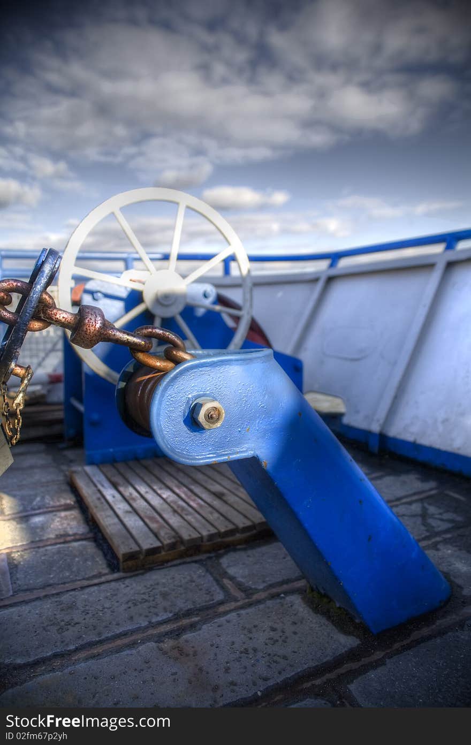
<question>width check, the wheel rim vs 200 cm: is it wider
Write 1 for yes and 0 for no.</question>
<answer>0</answer>
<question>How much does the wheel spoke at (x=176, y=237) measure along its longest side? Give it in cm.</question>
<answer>Roughly 29 cm.</answer>
